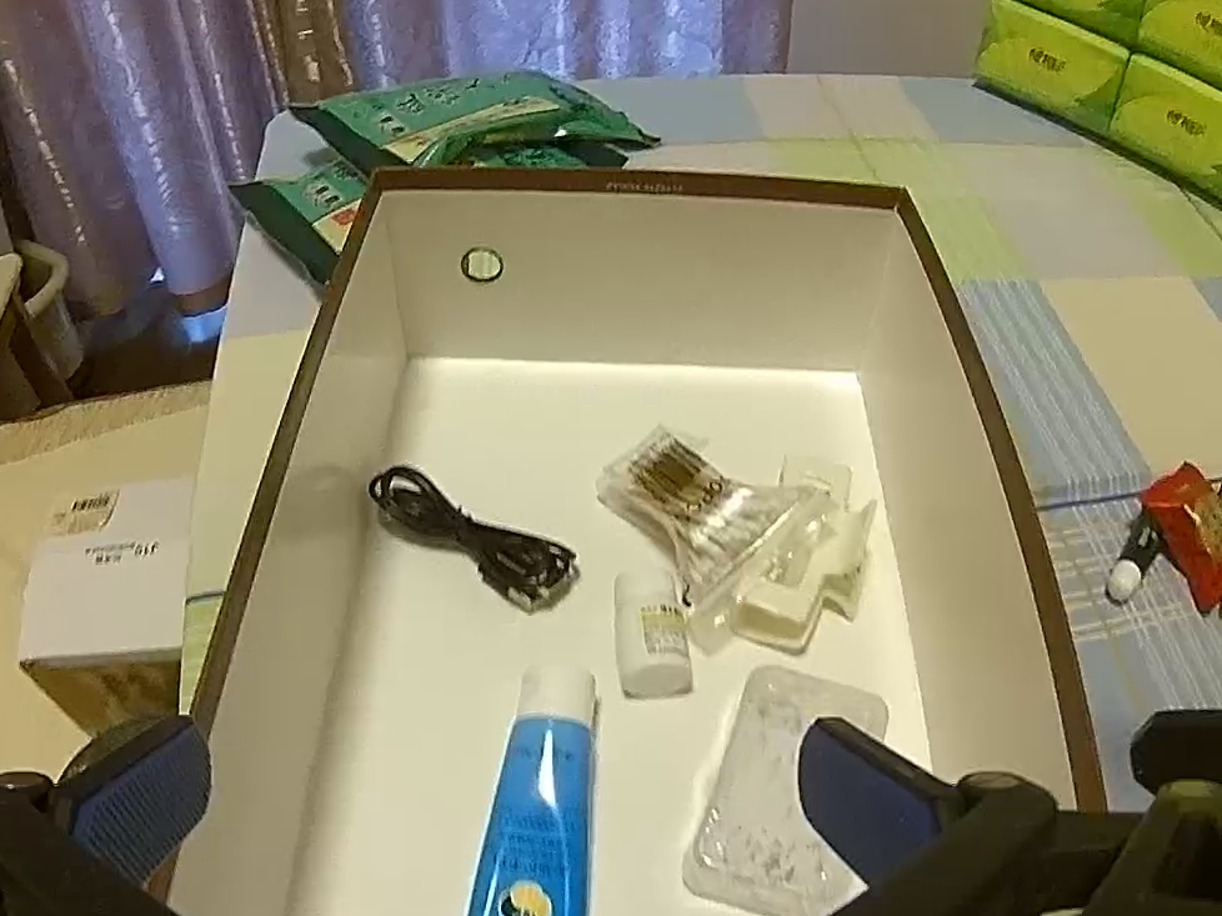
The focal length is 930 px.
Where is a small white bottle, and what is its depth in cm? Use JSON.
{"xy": [655, 637], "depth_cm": 35.0}
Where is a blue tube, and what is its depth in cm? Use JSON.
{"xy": [539, 831], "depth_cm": 31.1}
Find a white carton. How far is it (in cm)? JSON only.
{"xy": [105, 594], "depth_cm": 51.5}
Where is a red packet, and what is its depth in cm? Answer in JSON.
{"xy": [1205, 537], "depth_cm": 35.9}
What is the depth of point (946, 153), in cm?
62.0
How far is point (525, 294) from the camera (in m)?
0.454
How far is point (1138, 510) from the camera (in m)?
0.404
